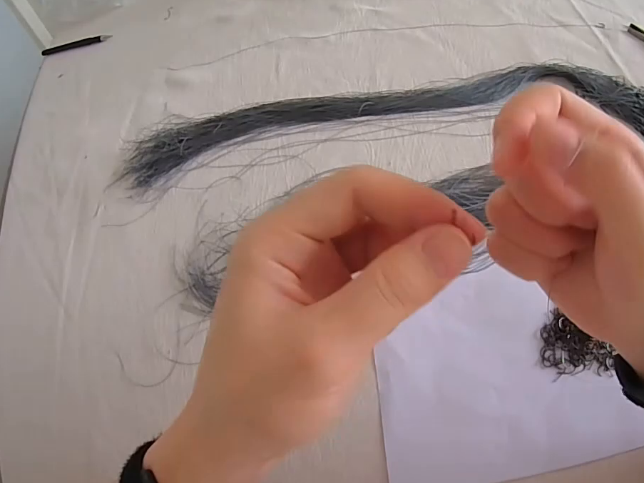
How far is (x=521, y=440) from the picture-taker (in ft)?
0.81

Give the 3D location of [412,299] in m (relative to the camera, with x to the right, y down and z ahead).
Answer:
(0.027, 0.017, 0.129)

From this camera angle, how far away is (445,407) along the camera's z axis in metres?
0.26

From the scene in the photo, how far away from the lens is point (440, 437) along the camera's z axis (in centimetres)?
25.7

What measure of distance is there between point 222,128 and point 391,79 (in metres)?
0.16

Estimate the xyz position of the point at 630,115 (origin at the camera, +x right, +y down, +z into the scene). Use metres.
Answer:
(0.290, -0.135, 0.334)

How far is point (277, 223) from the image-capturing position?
0.478 feet

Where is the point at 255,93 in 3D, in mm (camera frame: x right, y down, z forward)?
(-64, -138, 388)

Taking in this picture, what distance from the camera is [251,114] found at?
1.233 feet

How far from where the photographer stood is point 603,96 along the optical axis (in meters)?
0.34

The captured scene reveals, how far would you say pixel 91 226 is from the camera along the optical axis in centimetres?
35.4

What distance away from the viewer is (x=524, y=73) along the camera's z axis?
366mm

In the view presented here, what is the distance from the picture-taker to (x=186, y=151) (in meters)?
0.36
